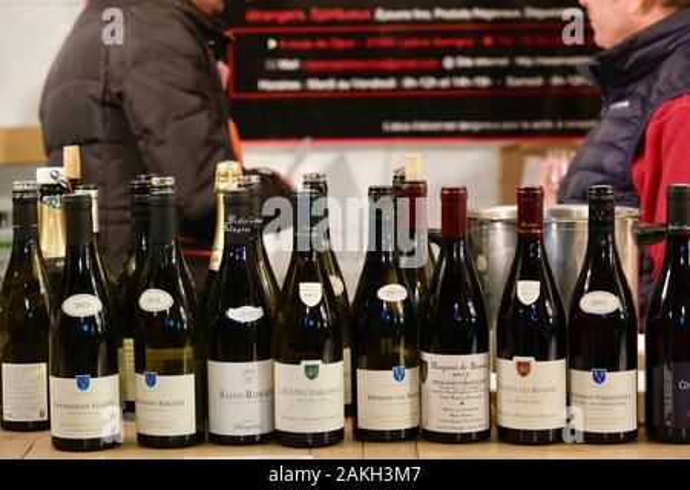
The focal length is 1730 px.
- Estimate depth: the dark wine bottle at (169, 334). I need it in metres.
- 1.932 metres.
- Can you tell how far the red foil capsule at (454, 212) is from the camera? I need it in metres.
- Around 1.918 metres.
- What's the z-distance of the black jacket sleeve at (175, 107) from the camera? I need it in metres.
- The depth is 3.195 metres.
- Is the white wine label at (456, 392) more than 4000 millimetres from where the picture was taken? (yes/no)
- no
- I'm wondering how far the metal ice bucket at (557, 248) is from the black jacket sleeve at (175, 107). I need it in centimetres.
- Somewhere around 119.5 centimetres.
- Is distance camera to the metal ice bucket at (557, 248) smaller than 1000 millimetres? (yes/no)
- no
